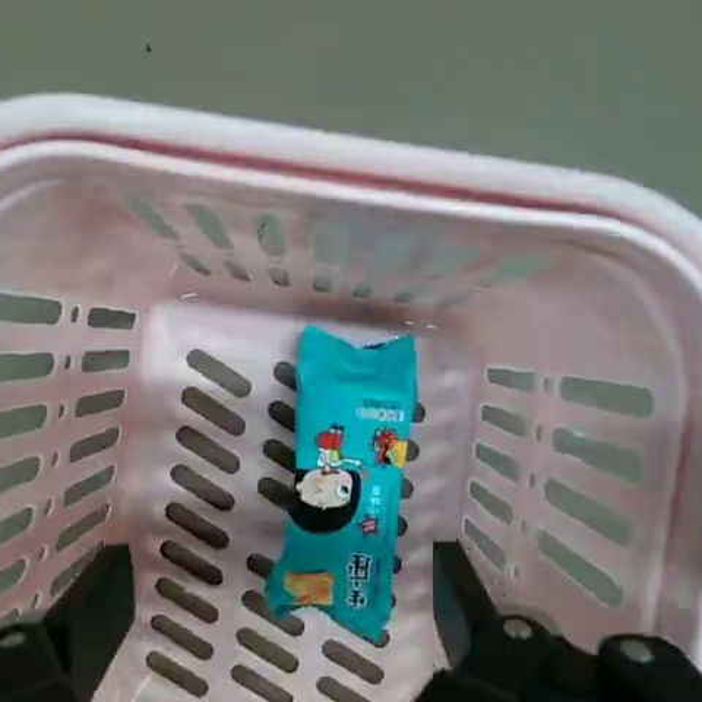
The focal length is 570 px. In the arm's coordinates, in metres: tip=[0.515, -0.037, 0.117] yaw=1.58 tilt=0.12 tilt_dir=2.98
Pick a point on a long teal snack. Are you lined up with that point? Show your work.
Long teal snack: pixel (348, 483)
Going straight down, the gripper lands at: (294, 487)
Gap right in the picture ≈ 0.023 m
Gap up in the picture ≈ 0.002 m
Picture right, in the arm's axes = (cos(yaw), sin(yaw)) = (cos(1.58), sin(1.58)) = (-0.009, 1.000)
Picture up, in the arm's axes = (-sin(yaw), cos(yaw)) = (-1.000, -0.009)
Move = gap right * picture right + gap up * picture up = 0.023 * (-0.009, 1.000) + 0.002 * (-1.000, -0.009) = (-0.002, 0.023) m
Goal = tip + move = (0.515, -0.037) + (-0.002, 0.023) = (0.513, -0.014) m
Length of the move = sqrt((-0.002)^2 + 0.023^2) = 0.023 m
Lined up (within 0.02 m)? 0.023 >= 0.02, so no
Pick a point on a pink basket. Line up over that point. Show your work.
Pink basket: pixel (688, 249)
Going straight down, the gripper lands at: (294, 487)
Gap right in the picture ≈ 0.085 m
Gap up in the picture ≈ 0.075 m
Picture right, in the arm's axes = (cos(yaw), sin(yaw)) = (cos(1.58), sin(1.58)) = (-0.009, 1.000)
Picture up, in the arm's axes = (-sin(yaw), cos(yaw)) = (-1.000, -0.009)
Move = gap right * picture right + gap up * picture up = 0.085 * (-0.009, 1.000) + 0.075 * (-1.000, -0.009) = (-0.076, 0.084) m
Goal = tip + move = (0.515, -0.037) + (-0.076, 0.084) = (0.439, 0.047) m
Length of the move = sqrt((-0.076)^2 + 0.084^2) = 0.113 m
Lined up before moving (within 0.02 m)? 0.113 >= 0.02, so no
